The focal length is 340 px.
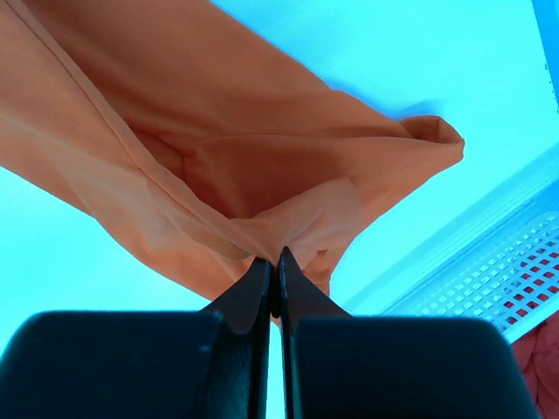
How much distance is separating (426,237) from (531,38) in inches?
7.56

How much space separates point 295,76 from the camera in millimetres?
246

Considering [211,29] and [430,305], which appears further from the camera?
[430,305]

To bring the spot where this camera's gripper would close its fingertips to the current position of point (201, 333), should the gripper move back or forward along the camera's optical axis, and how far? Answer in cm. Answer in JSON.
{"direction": "back", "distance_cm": 11.7}

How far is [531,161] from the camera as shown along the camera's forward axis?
0.33 metres

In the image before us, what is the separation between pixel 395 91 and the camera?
275mm

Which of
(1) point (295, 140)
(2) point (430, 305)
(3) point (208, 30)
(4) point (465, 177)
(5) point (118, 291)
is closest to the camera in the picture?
(3) point (208, 30)

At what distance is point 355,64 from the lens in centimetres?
26.0

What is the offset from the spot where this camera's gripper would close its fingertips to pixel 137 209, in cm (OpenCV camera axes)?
(-9.4, -1.8, 8.1)

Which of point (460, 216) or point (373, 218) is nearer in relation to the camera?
point (373, 218)

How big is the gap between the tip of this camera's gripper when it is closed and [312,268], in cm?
14.9

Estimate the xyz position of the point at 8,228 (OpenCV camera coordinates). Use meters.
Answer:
(-0.198, 0.014, 0.245)

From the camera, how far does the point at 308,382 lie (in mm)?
31

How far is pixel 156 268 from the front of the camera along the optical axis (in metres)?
0.27

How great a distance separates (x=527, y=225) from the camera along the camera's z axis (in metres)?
0.35

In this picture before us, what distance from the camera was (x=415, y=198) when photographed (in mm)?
318

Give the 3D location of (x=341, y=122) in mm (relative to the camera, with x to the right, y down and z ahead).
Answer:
(46, -66, 261)

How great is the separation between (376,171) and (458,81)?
0.11 meters

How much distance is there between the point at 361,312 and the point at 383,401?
0.34 metres

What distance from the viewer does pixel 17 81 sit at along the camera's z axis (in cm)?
17.5

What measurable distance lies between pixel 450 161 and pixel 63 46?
0.897 ft

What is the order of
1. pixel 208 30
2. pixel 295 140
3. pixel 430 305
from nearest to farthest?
pixel 208 30 < pixel 295 140 < pixel 430 305

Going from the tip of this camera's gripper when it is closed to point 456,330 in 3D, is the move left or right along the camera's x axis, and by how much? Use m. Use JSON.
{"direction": "right", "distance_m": 0.019}

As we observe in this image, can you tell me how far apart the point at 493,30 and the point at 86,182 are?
0.33 meters

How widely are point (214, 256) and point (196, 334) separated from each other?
0.24 metres

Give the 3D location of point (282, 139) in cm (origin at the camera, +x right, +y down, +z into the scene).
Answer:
(0.1, -5.2, 25.3)

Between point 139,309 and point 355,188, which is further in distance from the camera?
point 139,309
